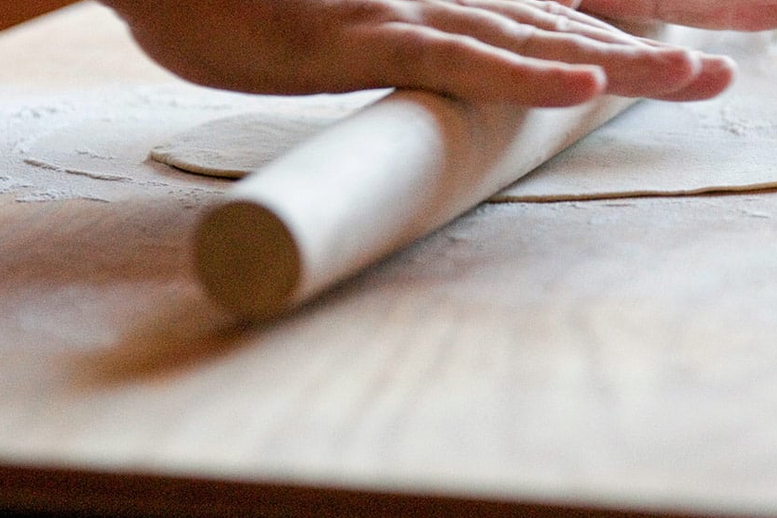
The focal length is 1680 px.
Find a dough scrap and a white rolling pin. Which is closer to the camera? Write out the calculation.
Dough scrap: at (557, 175), depth ≈ 61.4 cm
White rolling pin: at (372, 191), depth ≈ 49.5 cm
Compare the depths: 49.5 < 61.4
Closer to the camera: white rolling pin
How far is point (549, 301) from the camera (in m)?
0.503
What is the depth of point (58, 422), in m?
0.441
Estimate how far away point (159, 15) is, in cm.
56.4
